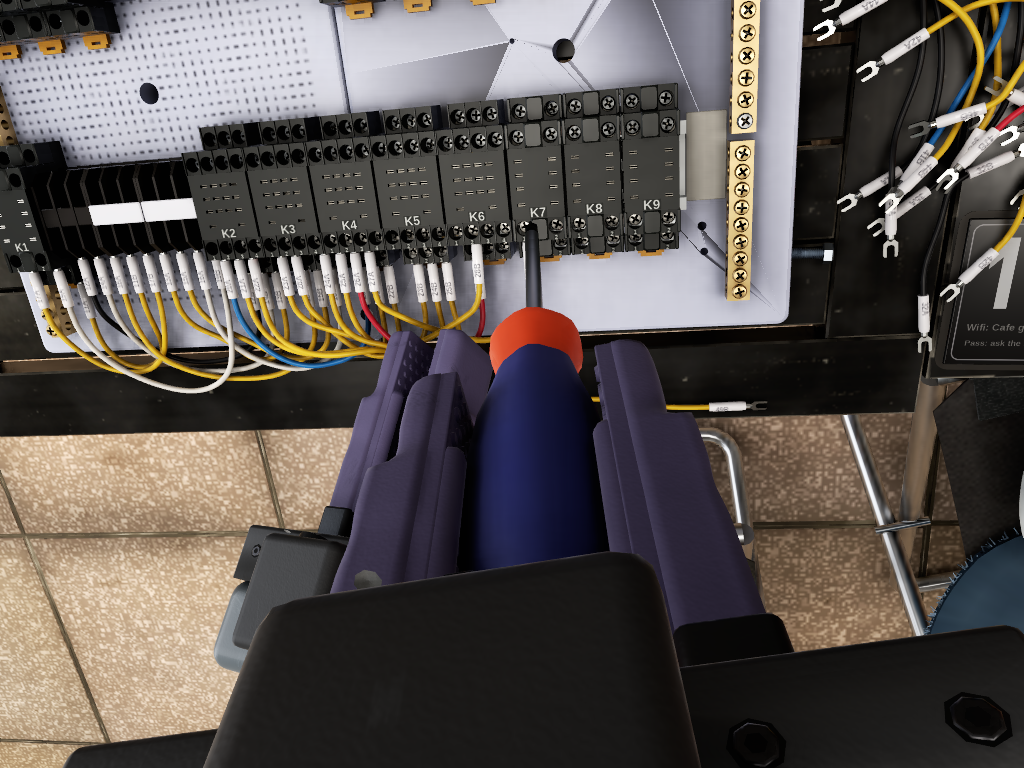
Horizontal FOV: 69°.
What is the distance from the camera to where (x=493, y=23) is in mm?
297

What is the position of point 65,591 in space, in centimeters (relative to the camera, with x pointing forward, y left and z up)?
(109.1, 65.9, -30.6)

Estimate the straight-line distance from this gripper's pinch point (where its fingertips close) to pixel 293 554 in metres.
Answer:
0.11

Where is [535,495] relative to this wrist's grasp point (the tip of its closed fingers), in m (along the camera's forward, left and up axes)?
(-0.045, 0.002, -0.011)

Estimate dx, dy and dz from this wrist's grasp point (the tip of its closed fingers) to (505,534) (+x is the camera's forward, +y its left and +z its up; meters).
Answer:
(-0.049, 0.007, -0.016)

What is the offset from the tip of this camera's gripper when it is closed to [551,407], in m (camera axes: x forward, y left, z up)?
(-0.022, -0.002, 0.002)

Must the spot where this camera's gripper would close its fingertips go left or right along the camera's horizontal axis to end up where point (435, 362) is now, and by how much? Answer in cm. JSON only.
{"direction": "left", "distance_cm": 3.4}

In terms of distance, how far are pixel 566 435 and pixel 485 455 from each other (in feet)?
0.05

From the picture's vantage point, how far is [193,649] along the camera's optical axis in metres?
1.10

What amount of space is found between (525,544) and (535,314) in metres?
0.08

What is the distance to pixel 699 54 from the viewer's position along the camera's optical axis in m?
0.29

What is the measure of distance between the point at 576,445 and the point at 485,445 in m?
0.02

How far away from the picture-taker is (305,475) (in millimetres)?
953

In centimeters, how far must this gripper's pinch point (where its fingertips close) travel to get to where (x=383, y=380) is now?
14.1

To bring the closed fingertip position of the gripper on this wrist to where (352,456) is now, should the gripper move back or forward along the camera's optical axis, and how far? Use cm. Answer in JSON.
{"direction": "forward", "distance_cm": 11.9}

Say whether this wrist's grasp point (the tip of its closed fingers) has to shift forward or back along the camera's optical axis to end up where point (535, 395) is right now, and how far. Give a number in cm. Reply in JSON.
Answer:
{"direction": "back", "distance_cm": 1.8}

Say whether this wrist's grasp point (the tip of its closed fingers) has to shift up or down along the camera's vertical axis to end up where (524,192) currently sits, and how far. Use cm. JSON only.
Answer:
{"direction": "up", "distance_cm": 8.1}

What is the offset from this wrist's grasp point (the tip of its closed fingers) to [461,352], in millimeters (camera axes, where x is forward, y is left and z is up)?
(121, 25, 18)

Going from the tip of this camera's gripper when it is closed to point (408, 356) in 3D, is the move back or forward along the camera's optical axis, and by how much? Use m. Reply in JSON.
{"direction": "forward", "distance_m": 0.133}

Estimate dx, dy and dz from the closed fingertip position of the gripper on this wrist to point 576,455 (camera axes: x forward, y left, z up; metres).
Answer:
(-0.033, -0.005, -0.006)
